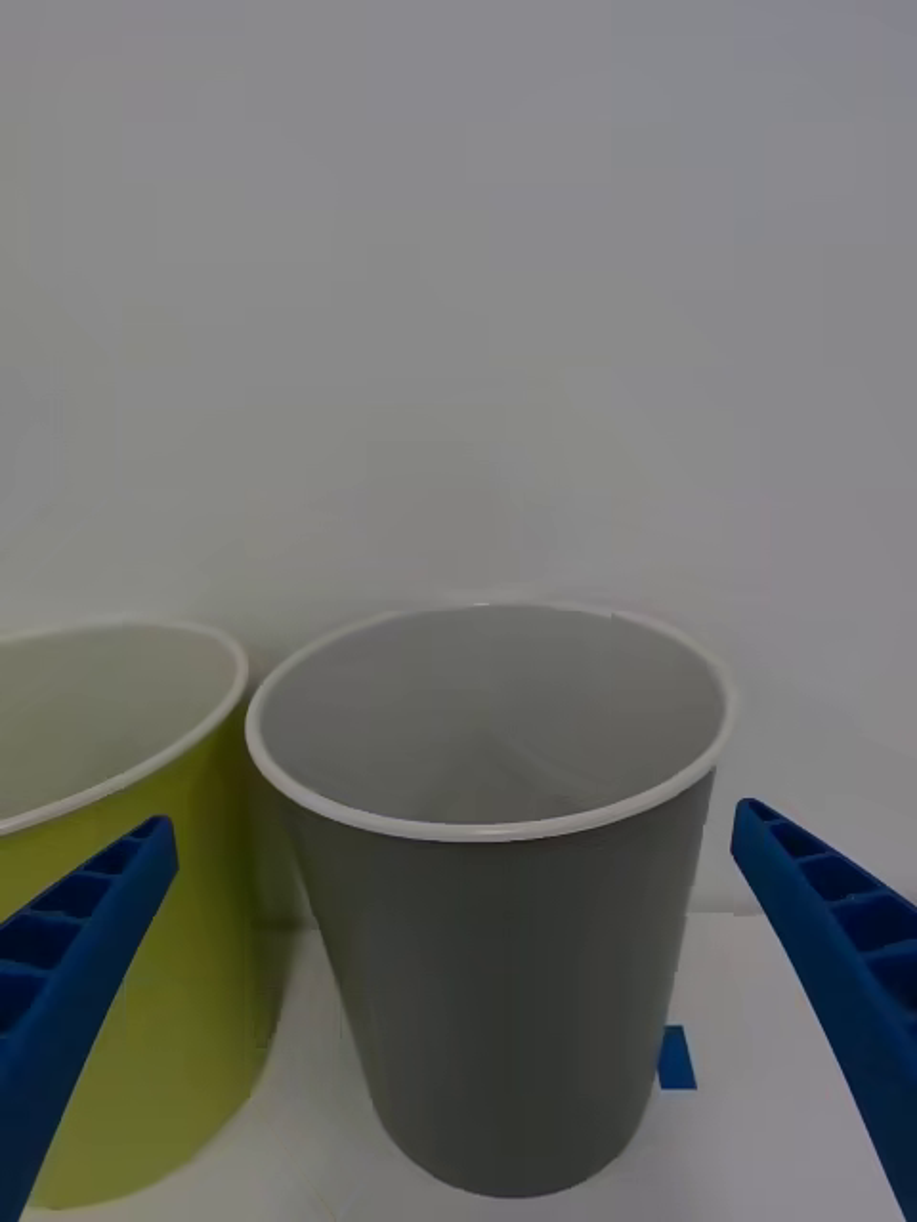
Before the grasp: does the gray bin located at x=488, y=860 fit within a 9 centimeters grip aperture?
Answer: no
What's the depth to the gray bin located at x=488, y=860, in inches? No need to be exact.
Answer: approximately 10 inches
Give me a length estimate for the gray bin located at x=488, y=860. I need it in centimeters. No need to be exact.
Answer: approximately 28 centimeters
